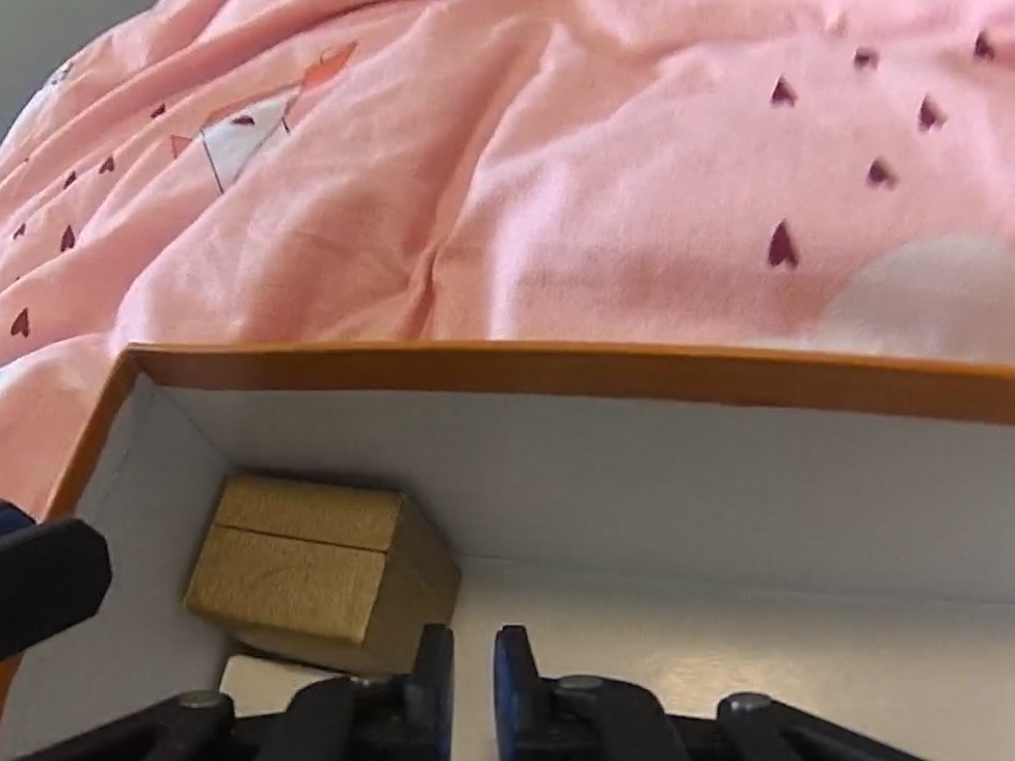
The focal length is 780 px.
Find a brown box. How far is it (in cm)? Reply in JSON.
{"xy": [332, 576], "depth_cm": 20.3}
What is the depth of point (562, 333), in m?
0.26
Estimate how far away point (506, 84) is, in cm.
32.6
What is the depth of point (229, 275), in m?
0.29
